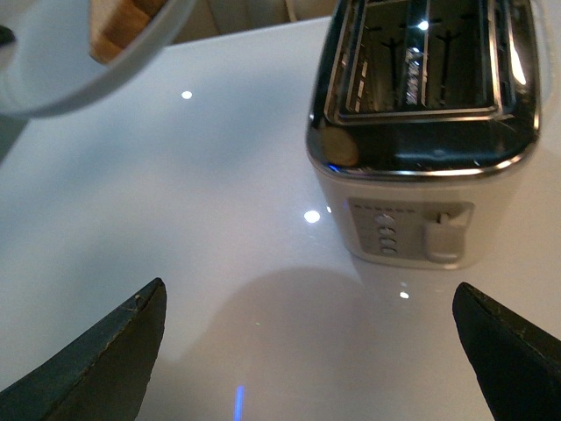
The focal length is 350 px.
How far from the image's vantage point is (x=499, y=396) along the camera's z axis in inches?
3.23

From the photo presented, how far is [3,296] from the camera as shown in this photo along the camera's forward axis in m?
0.532

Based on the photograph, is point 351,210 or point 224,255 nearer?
point 351,210

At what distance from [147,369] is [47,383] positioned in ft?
0.097

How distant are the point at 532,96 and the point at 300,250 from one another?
26.9 cm

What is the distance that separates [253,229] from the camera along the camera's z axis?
0.453 m

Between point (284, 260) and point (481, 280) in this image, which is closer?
point (481, 280)

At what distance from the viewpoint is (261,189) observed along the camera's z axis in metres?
0.482

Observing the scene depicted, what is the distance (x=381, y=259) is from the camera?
1.148ft

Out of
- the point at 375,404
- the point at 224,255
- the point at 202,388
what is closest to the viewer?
the point at 375,404

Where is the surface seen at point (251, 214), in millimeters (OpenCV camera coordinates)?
(-39, 0, 467)

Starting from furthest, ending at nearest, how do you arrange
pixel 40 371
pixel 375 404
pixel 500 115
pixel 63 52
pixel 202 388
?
pixel 202 388, pixel 375 404, pixel 63 52, pixel 500 115, pixel 40 371

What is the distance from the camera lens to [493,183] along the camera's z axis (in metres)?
0.206

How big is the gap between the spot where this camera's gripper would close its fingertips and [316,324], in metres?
0.285

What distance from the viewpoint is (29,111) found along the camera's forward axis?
0.222 metres

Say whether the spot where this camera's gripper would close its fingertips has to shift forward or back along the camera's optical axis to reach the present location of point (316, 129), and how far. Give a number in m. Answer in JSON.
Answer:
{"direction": "forward", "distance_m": 0.149}

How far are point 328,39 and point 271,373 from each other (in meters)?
0.322

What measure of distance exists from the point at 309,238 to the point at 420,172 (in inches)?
8.79

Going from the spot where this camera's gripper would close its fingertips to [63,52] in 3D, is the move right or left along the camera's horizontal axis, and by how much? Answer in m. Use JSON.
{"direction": "left", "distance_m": 0.168}

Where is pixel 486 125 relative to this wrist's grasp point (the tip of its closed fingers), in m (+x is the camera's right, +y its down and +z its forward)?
(0.114, -0.075, 0.105)

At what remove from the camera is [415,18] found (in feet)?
0.900

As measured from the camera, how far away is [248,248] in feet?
1.445

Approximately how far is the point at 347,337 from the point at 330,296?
4.5 cm

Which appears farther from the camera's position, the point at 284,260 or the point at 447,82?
the point at 284,260

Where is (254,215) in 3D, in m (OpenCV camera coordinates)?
(-0.034, 0.001, 0.464)

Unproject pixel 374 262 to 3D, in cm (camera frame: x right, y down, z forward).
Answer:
(10.1, 5.2, 37.6)

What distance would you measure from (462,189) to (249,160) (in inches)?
13.68
